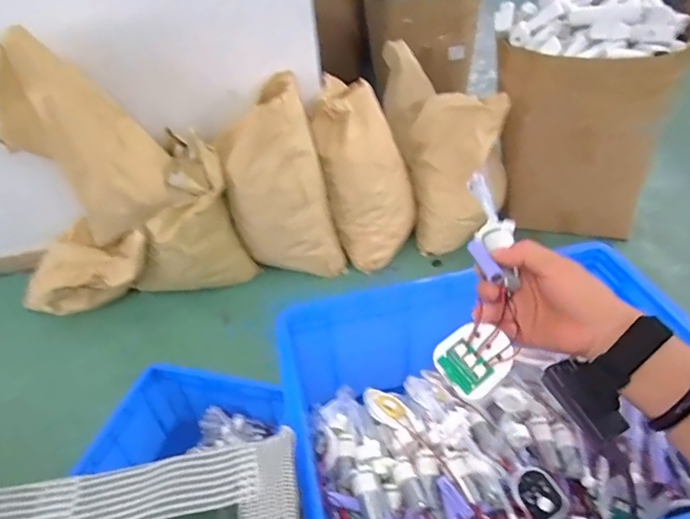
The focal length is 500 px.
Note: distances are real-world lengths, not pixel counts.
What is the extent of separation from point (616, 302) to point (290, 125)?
1.266 meters

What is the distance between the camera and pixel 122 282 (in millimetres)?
1665

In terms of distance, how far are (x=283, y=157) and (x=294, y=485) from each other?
1.224 metres

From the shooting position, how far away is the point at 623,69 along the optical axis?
146.4 centimetres

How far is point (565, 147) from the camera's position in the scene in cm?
168.4

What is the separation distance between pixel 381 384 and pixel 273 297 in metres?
0.967

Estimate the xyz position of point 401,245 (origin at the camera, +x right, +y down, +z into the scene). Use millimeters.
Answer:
(208, -51, 1830)

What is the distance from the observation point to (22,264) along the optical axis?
6.080 feet

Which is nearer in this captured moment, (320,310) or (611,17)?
(320,310)

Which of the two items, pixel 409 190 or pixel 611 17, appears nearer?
pixel 611 17

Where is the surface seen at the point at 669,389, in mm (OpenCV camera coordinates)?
(242, 97, 373)

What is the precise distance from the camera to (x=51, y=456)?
5.368 ft

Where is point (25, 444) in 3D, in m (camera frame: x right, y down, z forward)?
(-1.051, 0.608, 1.647)

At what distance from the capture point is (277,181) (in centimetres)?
159.7

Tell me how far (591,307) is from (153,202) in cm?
140.8

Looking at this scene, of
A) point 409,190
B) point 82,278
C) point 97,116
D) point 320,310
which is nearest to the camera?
point 320,310

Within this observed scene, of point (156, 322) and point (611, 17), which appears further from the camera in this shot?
point (156, 322)

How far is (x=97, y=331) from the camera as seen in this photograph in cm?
181.4

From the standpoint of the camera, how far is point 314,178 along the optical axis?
163.2 cm

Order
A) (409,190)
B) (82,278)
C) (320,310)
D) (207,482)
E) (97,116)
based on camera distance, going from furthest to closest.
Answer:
(409,190) > (82,278) > (97,116) > (320,310) > (207,482)

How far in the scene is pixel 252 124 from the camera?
149.7cm

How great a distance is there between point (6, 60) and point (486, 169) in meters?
1.502

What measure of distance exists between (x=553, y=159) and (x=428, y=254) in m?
0.535
